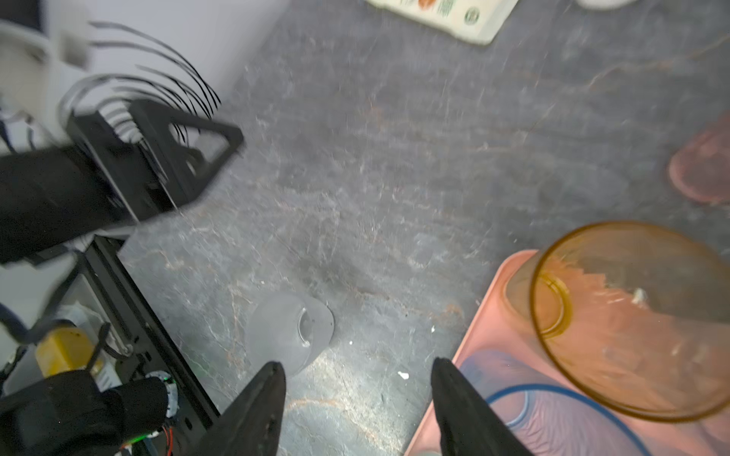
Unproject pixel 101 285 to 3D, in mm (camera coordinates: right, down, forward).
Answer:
(-428, 93, 427)

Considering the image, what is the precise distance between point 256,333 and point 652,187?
395mm

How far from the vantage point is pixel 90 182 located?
6.13 inches

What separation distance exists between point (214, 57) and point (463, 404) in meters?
0.597

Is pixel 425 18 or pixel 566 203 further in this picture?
pixel 425 18

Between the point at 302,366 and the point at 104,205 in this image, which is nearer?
the point at 104,205

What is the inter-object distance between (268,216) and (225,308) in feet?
0.434

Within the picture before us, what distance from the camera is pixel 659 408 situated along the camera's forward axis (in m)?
0.111

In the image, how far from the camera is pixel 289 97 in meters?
0.404

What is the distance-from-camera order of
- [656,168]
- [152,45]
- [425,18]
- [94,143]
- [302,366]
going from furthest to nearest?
[152,45], [425,18], [656,168], [302,366], [94,143]

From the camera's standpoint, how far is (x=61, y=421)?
0.751 feet

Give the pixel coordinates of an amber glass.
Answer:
(632, 315)

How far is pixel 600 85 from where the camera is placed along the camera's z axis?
27.3 centimetres

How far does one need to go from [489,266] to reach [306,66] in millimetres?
380

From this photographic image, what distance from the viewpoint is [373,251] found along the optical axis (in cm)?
30.8

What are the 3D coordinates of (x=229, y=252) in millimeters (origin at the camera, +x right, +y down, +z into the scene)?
(-185, 35, 371)

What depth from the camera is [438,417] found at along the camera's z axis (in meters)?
0.088

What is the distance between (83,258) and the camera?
454 mm
